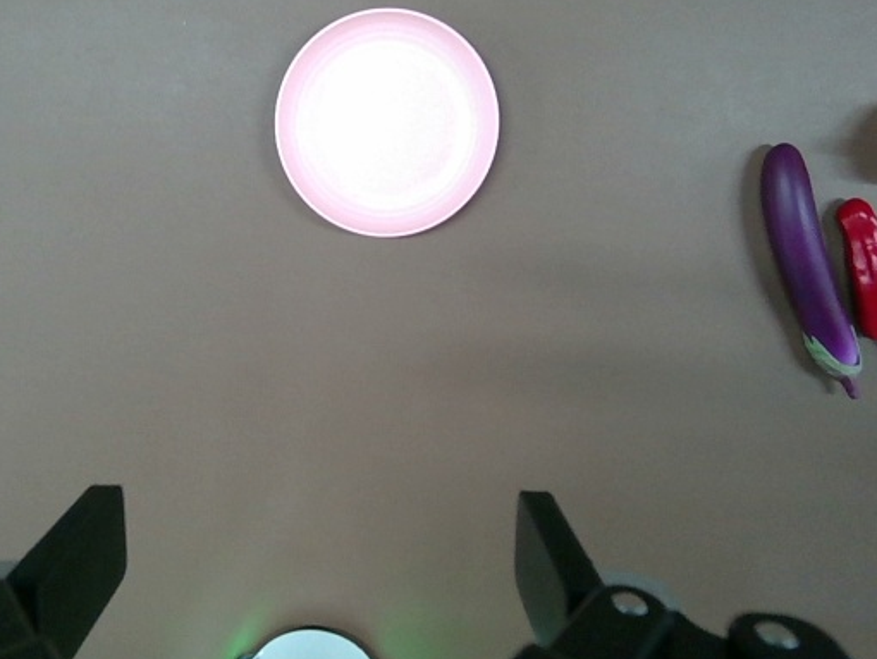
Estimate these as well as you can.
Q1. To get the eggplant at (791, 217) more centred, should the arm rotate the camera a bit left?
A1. no

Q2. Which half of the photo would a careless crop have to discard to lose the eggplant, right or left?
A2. right

